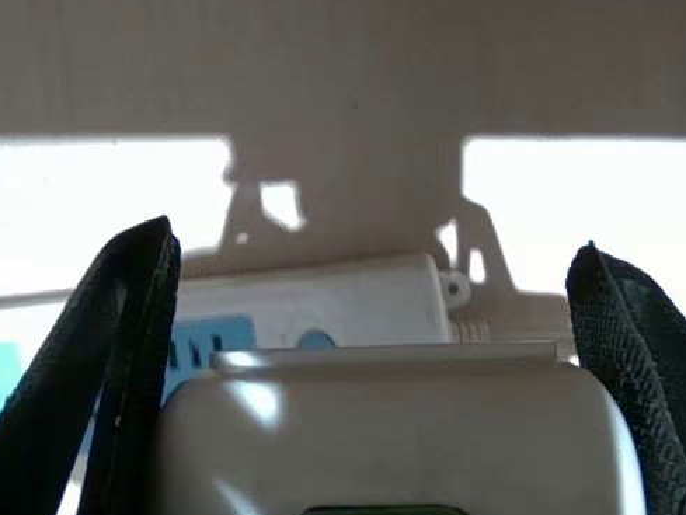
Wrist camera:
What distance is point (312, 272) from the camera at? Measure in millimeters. 247 millimeters
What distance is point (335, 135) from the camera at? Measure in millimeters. 271 millimeters
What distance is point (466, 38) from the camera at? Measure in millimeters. 267 millimeters
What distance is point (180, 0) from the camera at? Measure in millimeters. 270 millimeters
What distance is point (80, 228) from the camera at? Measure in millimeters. 274 millimeters
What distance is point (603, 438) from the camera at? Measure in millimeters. 83 millimeters
